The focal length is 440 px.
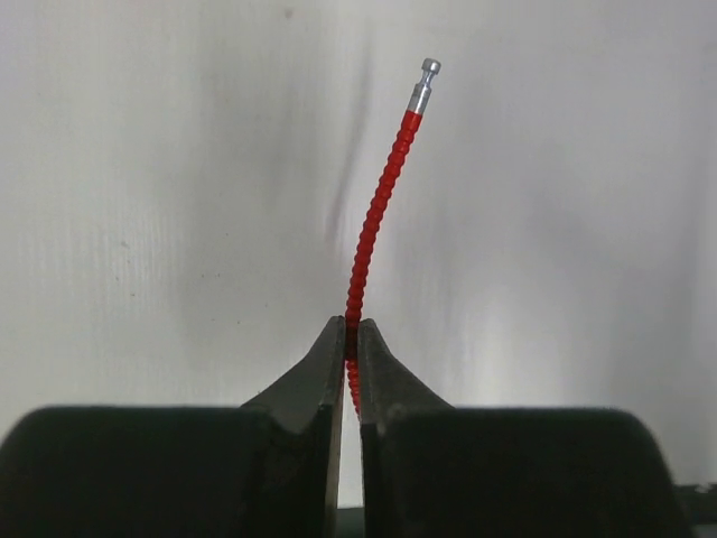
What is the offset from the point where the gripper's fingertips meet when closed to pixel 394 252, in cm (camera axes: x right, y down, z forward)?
(2.0, -2.9, 5.7)

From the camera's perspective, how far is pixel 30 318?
18.4 cm

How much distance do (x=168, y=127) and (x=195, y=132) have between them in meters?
0.01

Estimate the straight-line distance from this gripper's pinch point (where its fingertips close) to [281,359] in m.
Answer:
0.07

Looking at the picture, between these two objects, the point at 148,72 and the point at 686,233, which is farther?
the point at 686,233

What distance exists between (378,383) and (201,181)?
13.6 centimetres

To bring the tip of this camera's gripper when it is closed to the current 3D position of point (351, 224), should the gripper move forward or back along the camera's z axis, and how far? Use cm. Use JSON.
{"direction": "forward", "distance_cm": 5.2}

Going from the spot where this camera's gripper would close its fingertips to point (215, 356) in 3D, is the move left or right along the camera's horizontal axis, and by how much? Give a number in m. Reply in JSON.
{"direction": "left", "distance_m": 0.063}

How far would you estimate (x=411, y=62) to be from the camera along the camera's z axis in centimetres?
19.5

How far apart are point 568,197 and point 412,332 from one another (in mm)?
103

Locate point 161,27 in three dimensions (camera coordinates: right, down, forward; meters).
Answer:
(-0.082, -0.102, 0.177)

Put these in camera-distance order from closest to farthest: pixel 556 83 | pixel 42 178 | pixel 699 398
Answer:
pixel 42 178 → pixel 556 83 → pixel 699 398

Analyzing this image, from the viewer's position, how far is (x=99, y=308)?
18.8 centimetres

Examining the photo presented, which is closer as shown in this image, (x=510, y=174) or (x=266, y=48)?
(x=266, y=48)

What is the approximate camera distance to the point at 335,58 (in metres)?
0.19

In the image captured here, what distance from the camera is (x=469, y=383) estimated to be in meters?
0.22

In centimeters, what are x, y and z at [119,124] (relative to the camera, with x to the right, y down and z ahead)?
(-10.1, -6.2, 17.9)

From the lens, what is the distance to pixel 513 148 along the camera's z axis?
0.21 metres

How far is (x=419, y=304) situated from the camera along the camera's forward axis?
0.21 metres

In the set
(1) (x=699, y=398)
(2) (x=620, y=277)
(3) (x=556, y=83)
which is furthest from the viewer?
(1) (x=699, y=398)

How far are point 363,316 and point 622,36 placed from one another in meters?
0.19

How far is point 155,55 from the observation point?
0.18 metres

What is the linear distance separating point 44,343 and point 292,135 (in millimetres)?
141

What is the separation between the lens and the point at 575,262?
0.730 feet

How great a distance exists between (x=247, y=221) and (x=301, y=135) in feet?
0.15

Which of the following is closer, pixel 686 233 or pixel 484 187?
pixel 484 187

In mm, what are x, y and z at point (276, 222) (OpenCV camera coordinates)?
(-38, -24, 195)
